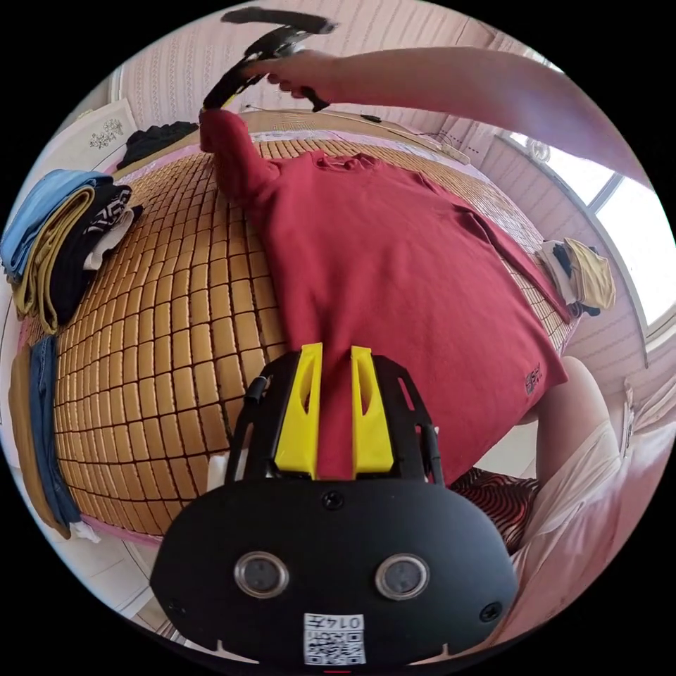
range to point (451, 308) = 23 cm
point (356, 303) z-depth = 20 cm
d(point (386, 458), point (356, 303)) = 16 cm
lens-to-point (215, 203) distance = 24 cm
closer to viewer point (213, 346) vs point (296, 220) = point (213, 346)
camera depth of point (300, 258) = 20 cm
point (386, 458) camera depth = 6 cm
distance point (215, 203) to point (213, 346) = 26 cm
